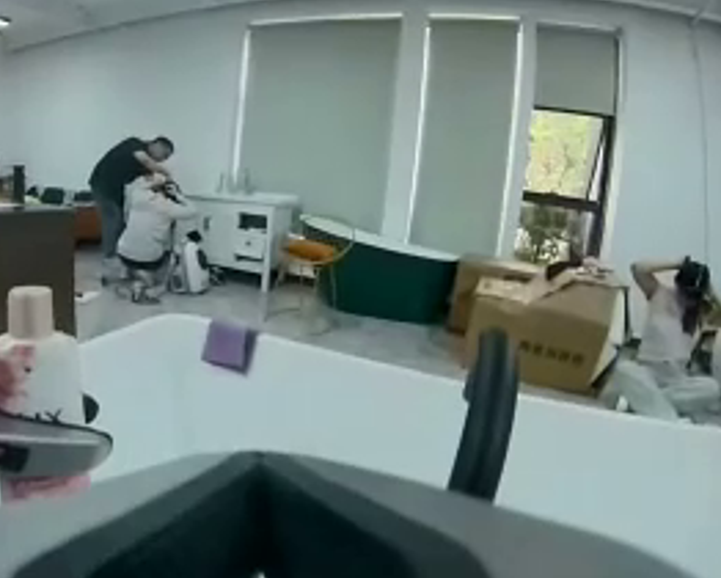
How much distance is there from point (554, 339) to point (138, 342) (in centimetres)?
220.7

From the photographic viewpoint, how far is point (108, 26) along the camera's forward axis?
3.767 m

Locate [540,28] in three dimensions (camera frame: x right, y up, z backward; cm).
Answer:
(169.8, 227.0, -329.6)

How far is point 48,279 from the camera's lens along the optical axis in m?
1.526

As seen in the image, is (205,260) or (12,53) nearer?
(205,260)

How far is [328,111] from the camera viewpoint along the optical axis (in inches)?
147.32

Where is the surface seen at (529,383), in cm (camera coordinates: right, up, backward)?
(102.1, -57.1, -248.2)

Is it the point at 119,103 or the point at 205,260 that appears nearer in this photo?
the point at 205,260

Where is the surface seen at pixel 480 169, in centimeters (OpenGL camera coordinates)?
(109.2, 105.3, -366.0)

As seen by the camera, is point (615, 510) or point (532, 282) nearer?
point (615, 510)

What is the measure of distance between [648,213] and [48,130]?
22.255ft

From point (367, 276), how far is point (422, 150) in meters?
1.368

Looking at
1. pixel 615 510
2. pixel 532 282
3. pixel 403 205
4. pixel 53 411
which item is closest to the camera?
pixel 53 411

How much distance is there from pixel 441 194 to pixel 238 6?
2798 millimetres

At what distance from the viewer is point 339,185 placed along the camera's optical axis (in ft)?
12.737

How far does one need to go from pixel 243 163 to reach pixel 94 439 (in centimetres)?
409.7

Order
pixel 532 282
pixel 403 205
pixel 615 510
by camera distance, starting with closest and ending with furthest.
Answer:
pixel 615 510 → pixel 532 282 → pixel 403 205

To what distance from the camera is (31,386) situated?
230mm

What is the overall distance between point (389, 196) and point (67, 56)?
14.637ft

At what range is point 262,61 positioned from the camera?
371.7 cm

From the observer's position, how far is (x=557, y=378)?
2418mm

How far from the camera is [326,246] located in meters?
2.893

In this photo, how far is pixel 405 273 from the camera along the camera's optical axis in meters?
3.195
